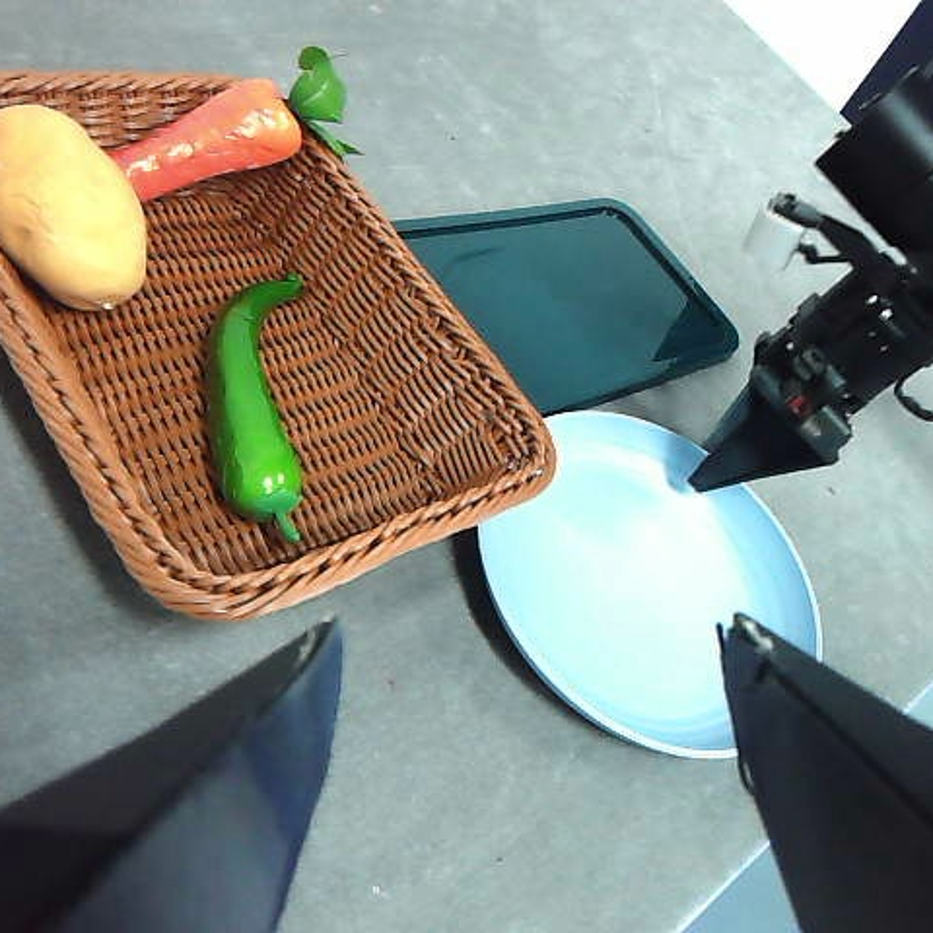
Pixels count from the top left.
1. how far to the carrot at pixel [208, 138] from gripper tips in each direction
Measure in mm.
161 left / 71 up / 352 forward
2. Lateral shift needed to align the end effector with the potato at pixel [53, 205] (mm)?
195 left
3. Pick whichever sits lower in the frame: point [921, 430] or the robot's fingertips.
The robot's fingertips
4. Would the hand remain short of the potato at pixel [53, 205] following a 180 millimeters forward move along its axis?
Yep
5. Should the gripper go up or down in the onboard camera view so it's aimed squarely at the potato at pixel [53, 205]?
up
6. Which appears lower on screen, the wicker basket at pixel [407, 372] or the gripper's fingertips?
The gripper's fingertips
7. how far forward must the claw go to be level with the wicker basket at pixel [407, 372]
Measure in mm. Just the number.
314
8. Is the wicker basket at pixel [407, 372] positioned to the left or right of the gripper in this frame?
left
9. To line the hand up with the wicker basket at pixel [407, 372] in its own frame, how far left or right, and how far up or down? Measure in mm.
64 left / 38 down
